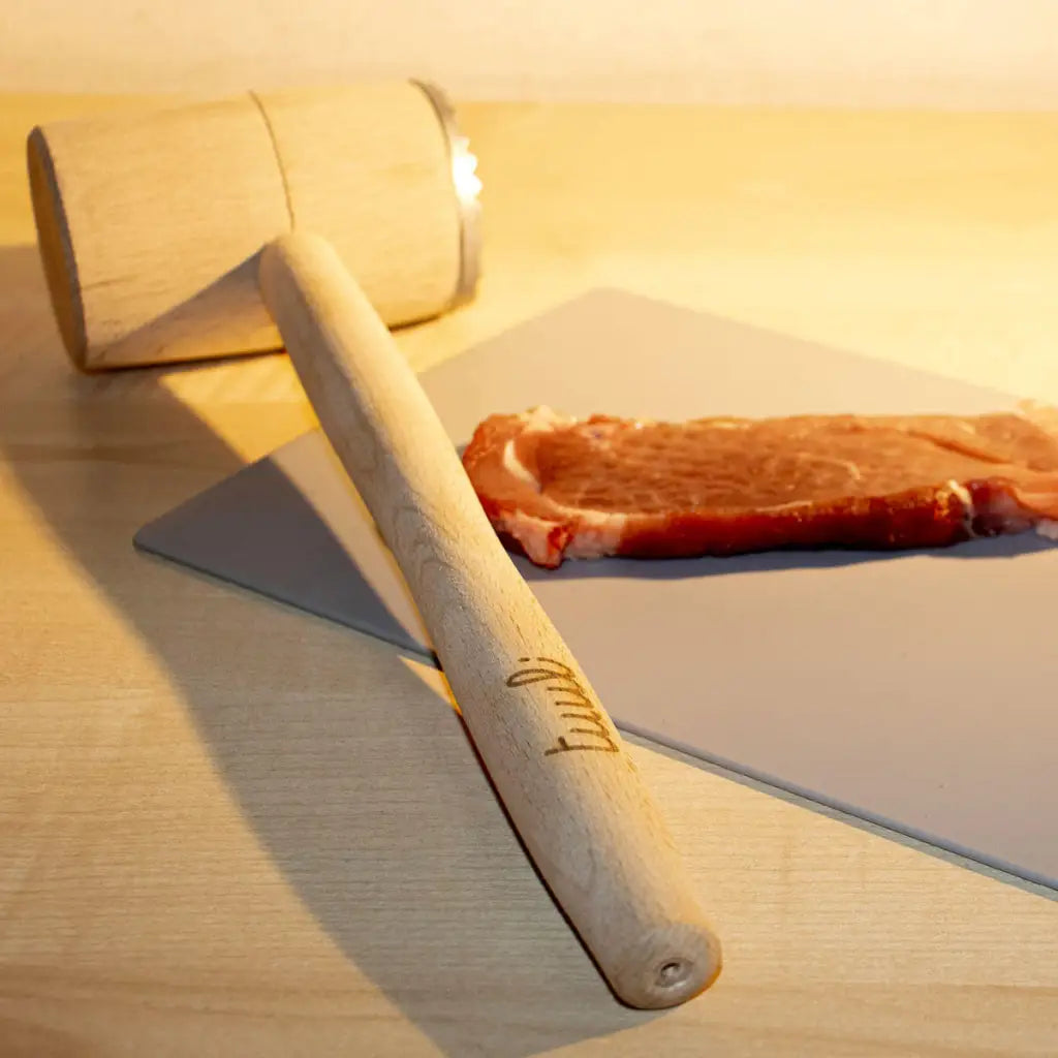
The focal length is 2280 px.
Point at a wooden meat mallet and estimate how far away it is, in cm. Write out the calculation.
Pixel: (409, 517)
Opposite edges: (143, 117), (708, 979)
Apparent span = √((708 − 143)² + (979 − 117)²) = 1031 px
True span ≈ 23.3 cm
Distance = focal length × true span ÷ apparent span = 2280 × 23.3 ÷ 1031 = 51.5 cm
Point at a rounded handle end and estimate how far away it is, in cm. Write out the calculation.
Pixel: (668, 967)
Opposite edges: (616, 993), (719, 941)
Apparent span = √((719 − 616)² + (993 − 941)²) = 115 px
True span ≈ 2.2 cm
Distance = focal length × true span ÷ apparent span = 2280 × 2.2 ÷ 115 = 43.6 cm
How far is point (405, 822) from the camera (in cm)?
50.2
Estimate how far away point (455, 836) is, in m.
0.50
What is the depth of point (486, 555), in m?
0.52
